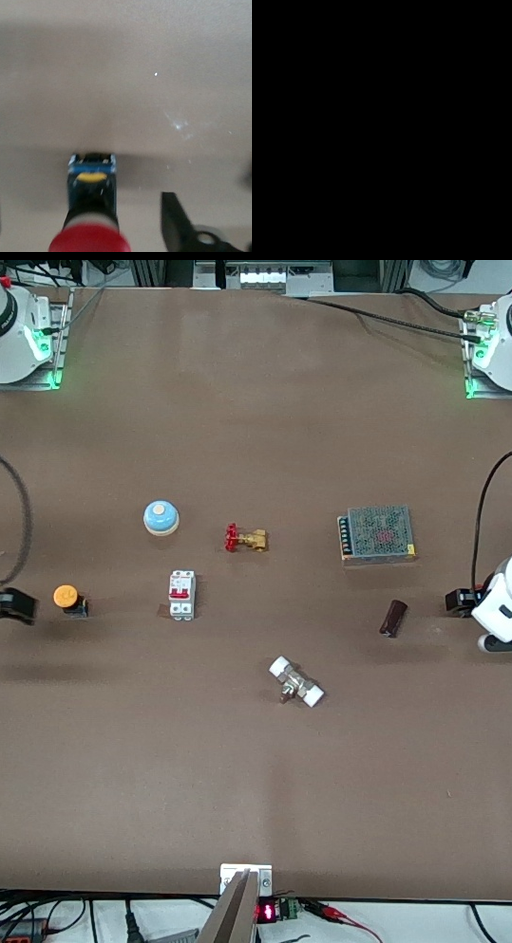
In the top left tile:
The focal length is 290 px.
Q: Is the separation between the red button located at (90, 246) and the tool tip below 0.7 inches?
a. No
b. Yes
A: a
